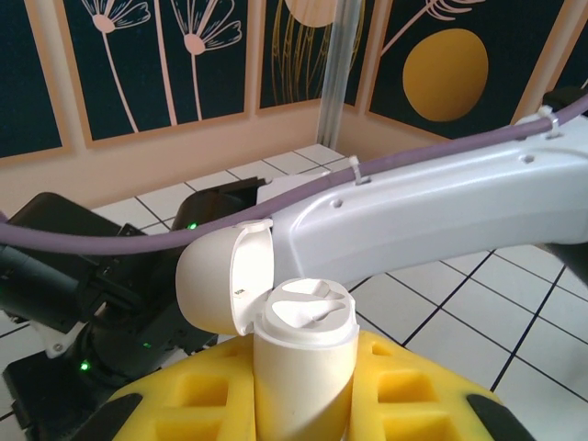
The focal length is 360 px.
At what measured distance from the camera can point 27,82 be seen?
1.563 ft

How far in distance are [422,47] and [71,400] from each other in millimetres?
819

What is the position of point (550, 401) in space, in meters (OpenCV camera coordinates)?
(0.286, 0.199, 0.399)

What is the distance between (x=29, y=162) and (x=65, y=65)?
14.7 cm

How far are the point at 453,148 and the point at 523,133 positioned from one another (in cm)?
3.6

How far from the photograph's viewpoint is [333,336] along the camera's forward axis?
0.07 m

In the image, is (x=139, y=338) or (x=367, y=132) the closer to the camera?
(x=139, y=338)

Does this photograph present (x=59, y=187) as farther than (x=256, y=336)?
Yes

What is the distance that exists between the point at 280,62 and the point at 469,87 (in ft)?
1.27

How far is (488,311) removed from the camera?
505 mm

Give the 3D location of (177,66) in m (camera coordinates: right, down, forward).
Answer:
(-0.195, -0.265, 0.614)

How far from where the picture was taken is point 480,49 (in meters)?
0.68

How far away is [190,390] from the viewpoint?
0.07 metres

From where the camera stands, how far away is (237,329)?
7.3cm

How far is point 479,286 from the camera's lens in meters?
0.55

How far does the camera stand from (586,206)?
0.571 feet

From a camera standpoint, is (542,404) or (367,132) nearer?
(542,404)
